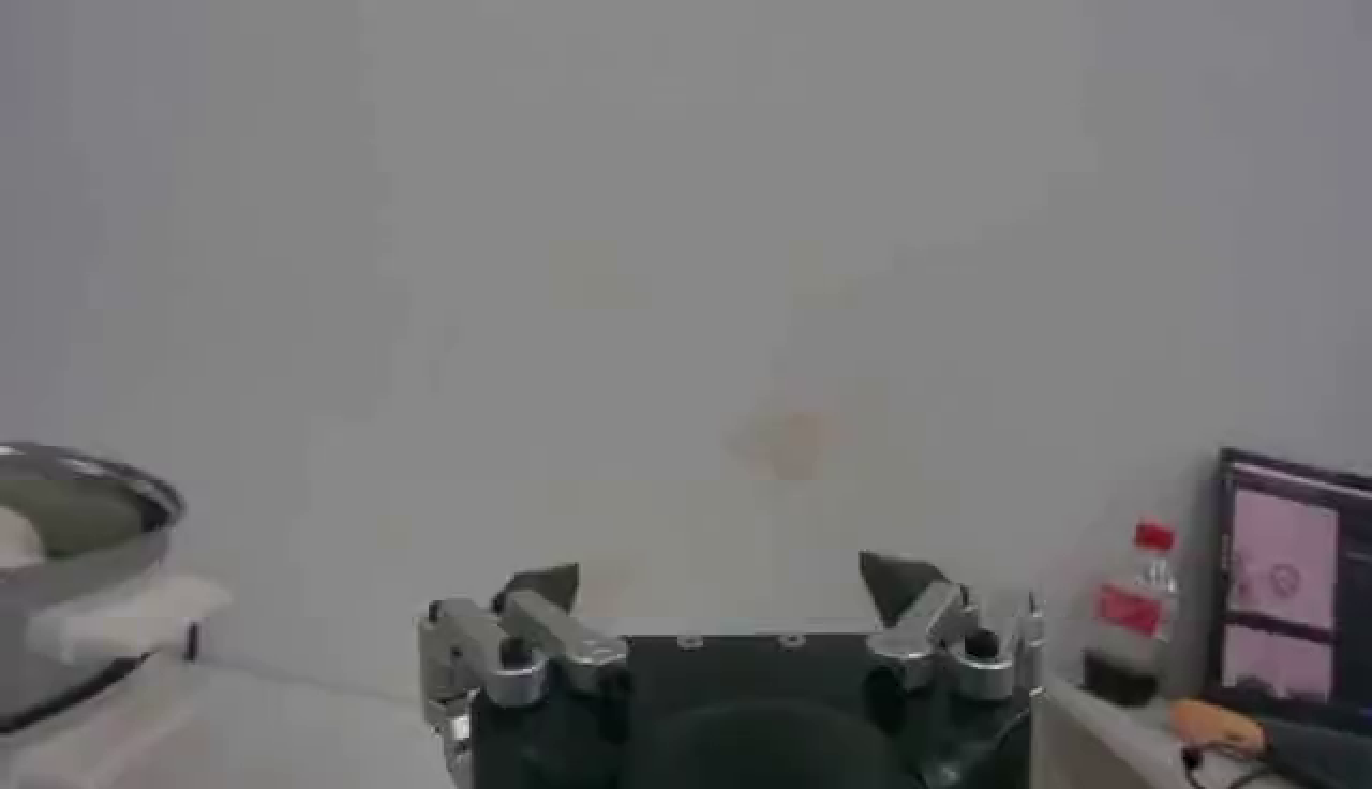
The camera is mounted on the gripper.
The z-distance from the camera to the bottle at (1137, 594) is 62 centimeters.
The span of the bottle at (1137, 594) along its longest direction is 17 centimeters.
